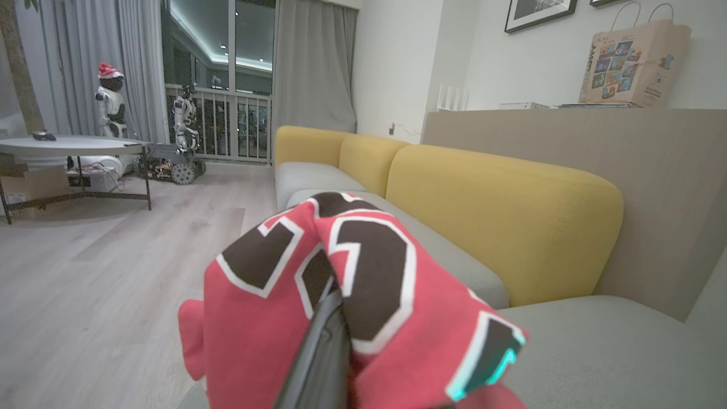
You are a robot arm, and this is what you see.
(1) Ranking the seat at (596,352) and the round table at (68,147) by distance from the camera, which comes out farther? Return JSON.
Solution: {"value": "round table"}
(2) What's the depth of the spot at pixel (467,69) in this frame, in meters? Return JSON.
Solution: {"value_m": 2.009}
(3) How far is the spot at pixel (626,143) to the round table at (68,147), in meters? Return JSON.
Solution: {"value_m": 2.567}
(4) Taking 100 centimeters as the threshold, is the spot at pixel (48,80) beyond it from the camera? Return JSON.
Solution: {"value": true}
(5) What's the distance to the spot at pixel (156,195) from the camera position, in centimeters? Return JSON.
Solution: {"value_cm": 231.4}
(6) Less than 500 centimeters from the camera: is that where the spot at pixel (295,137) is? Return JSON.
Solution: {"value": true}
